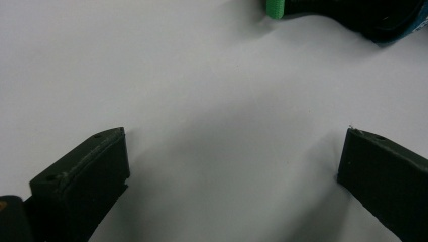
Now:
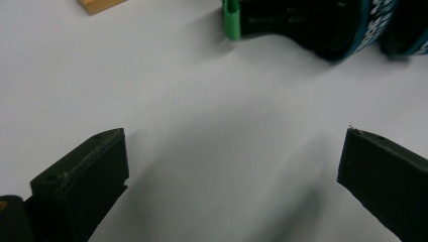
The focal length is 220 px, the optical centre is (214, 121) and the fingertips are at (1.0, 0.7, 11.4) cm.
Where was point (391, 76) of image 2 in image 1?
out of view
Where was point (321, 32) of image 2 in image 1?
[371, 11]
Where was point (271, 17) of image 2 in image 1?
out of view
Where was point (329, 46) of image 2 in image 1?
[380, 26]
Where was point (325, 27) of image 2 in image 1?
[377, 5]
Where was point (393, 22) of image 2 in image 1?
out of view
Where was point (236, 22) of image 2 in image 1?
out of view
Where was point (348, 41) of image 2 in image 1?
[407, 19]
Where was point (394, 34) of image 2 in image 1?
out of view
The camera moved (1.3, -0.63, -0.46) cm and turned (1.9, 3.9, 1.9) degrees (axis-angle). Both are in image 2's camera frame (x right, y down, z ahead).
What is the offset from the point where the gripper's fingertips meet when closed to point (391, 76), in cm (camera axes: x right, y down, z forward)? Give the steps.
Same point in image 1: out of view, so can't triangulate
Estimated depth ≈ 14.7 cm
Right of the camera ≈ 12.0 cm
Down from the camera ≈ -3.1 cm
Offset = (right, down, depth) - fingertips = (12.0, -3.1, 14.7) - (1.0, 0.7, 11.4) = (11.0, -3.8, 3.3) cm
Would the fingertips close on that exact spot? no
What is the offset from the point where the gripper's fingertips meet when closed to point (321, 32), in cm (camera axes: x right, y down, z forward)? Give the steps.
Same point in image 1: (371, 11)
Lens distortion: small
With the camera's turn undone = (371, 11) rotated by (-1.9, -3.9, -1.9) degrees = (344, 20)
Shift in x = 344 - 321 = 23 px
Pixels from centre = 344 - 214 = 130 px
Depth = (focal length · move right - pixels from centre · move ahead) / shift = (220 · 1.3 - 130 · (-0.46)) / 23 = (286 - (-59.8)) / 23 = 345.8 / 23 = 15.0 cm
Right of the camera = (x - centre x) · depth / focal length = (321 - 214) · 15.0 / 220 = 7.3 cm
Down from the camera = (y - centre y) · depth / focal length = (32 - 121) · 15.0 / 220 = -6.1 cm
Offset = (right, down, depth) - fingertips = (7.3, -6.1, 15.0) - (1.0, 0.7, 11.4) = (6.3, -6.8, 3.6) cm
Would the fingertips close on that exact spot? no
